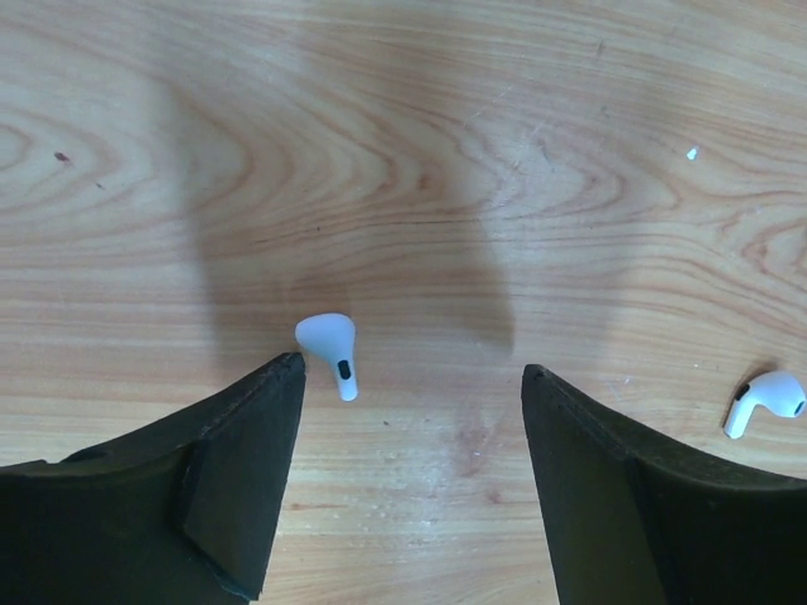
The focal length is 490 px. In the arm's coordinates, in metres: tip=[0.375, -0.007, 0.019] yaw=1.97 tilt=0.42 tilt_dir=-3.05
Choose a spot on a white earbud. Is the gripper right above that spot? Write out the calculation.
White earbud: at (777, 391)
Going straight down, the gripper lands at: (406, 355)
Offset right in the picture ≈ 0.132 m
Offset up in the picture ≈ -0.019 m
Picture right, in the arm's axes = (cos(yaw), sin(yaw)) = (cos(1.97), sin(1.97)) = (-0.389, 0.921)
Picture up, in the arm's axes = (-sin(yaw), cos(yaw)) = (-0.921, -0.389)
Move = offset right × picture right + offset up × picture up = 0.132 × (-0.389, 0.921) + (-0.019) × (-0.921, -0.389) = (-0.034, 0.129) m
Goal = tip + move = (0.375, -0.007) + (-0.034, 0.129) = (0.341, 0.122) m
Length of the move = √((-0.034)² + 0.129²) = 0.133 m
Lined up (within 0.02 m)? 0.133 ≥ 0.02, so no
